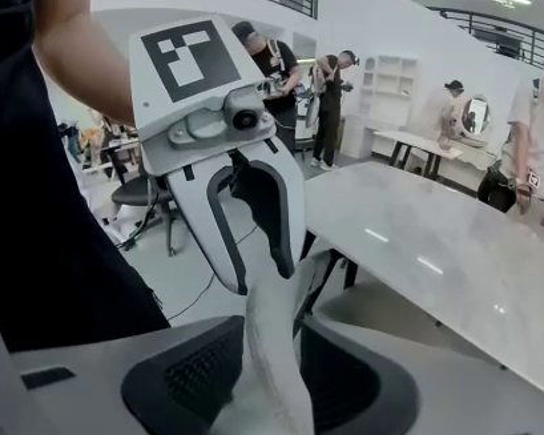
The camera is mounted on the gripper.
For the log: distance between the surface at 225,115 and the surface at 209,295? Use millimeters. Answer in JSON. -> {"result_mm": 1183}
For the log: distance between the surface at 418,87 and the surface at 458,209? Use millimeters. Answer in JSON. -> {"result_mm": 3681}
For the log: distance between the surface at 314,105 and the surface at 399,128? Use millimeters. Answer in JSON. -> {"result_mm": 1959}
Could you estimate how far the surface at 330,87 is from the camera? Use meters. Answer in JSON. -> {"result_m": 2.228}
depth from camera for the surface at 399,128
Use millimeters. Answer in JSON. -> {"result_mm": 3169}
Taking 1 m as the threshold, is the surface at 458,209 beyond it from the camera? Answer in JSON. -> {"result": false}
